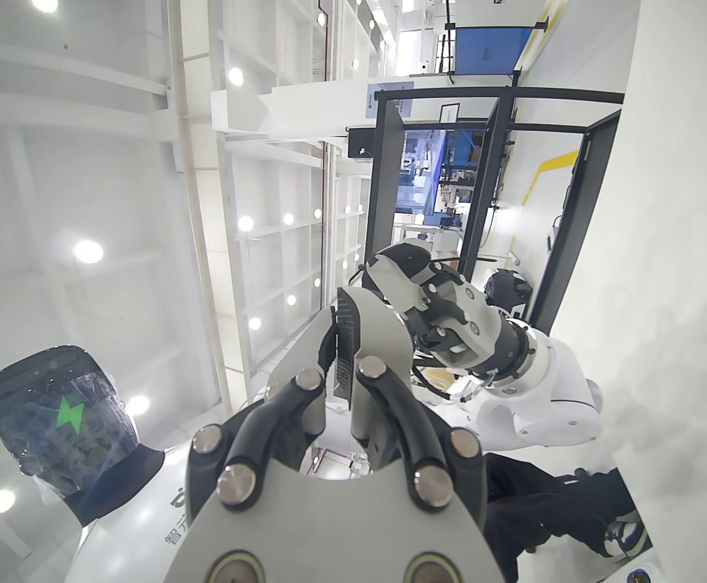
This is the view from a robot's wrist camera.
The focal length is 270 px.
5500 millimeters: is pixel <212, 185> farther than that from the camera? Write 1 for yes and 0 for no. 0
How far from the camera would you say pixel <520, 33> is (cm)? 235.2 centimeters.
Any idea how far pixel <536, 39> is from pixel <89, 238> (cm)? 457.1 centimeters.
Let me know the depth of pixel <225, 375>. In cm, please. 329.1 centimeters.
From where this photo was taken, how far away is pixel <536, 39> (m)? 2.370 meters.
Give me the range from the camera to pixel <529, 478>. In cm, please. 85.0 centimeters.
